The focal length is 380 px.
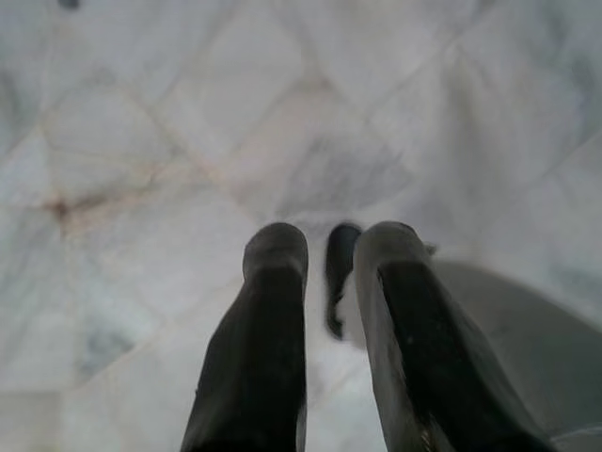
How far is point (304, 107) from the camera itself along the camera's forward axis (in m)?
0.601

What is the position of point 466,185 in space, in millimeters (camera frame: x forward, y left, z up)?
(619, -269, 75)

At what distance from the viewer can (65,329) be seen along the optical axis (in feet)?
2.006

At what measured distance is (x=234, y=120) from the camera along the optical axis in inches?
23.57

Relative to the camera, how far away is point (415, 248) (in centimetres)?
8.6

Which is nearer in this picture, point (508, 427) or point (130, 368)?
point (508, 427)

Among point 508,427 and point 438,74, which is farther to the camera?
point 438,74

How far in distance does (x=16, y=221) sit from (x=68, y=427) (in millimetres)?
351

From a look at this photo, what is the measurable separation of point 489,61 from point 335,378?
58.0 centimetres

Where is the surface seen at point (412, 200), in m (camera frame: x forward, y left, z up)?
(0.617, -0.180, 0.050)

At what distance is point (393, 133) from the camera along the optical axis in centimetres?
60.9

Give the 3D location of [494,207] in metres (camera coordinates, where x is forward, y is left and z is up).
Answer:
(0.623, -0.319, 0.038)

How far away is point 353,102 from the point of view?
0.604 meters

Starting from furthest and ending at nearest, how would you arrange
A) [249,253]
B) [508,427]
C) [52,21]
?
[52,21]
[249,253]
[508,427]

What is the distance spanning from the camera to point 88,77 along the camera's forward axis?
1.926 feet

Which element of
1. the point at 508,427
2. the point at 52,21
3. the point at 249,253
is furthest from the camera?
the point at 52,21

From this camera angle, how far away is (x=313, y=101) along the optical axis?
60.1cm

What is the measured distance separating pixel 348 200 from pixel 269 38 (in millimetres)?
288

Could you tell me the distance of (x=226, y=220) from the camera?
0.608 meters

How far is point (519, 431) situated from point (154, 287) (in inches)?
24.20

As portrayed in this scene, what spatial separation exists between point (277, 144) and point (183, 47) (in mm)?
213

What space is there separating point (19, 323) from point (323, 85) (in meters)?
0.629
